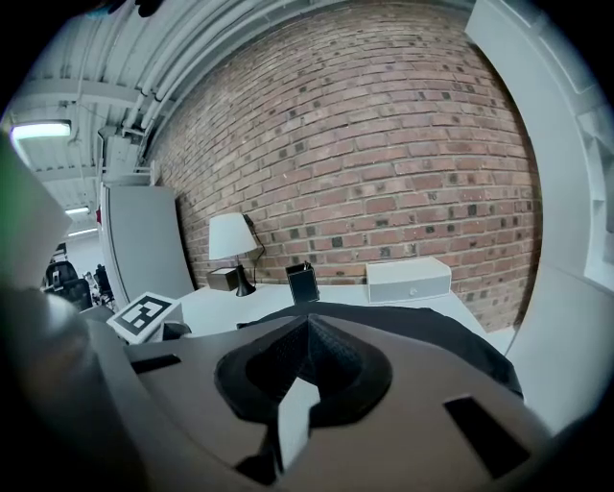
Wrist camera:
Depth of the surface at (404,240) from the viewer? In millimeters, please. Reply in plain English. Maybe 475 mm.
Which object has the greater depth, the surface at (318,231) or the surface at (237,209)? Reply in plain English. The surface at (237,209), by depth.
ok so the surface at (260,177) and the surface at (367,162), which one is further away from the camera in this shot
Reply in plain English. It would be the surface at (260,177).
From this vantage point, how far off is the surface at (210,154)? In millimeters, please. Reply in plain English. Its depth is about 733 mm.
What's the depth of the surface at (266,186) in this frame? In millimeters, please. Reply in plain English. Estimated at 634 mm.
The surface at (404,240) and the surface at (210,154): distance? In millimeters, please. Reply in plain English. Estimated: 1152 mm.
